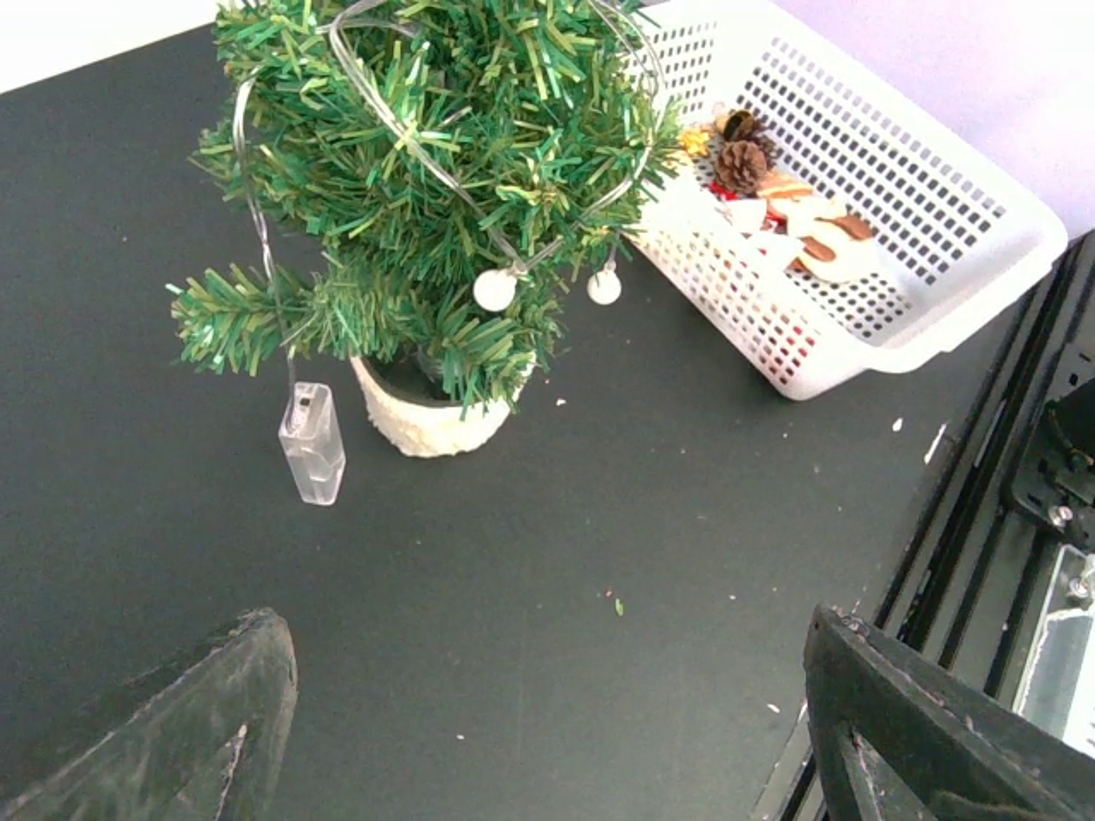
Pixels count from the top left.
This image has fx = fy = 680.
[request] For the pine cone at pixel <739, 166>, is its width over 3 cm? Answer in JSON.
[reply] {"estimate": true}
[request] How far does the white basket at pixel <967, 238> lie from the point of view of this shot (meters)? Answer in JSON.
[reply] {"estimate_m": 0.529}
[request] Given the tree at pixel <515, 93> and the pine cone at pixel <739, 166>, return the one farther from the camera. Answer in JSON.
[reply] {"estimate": "pine cone"}
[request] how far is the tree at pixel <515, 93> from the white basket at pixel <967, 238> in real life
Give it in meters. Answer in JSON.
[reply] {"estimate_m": 0.469}
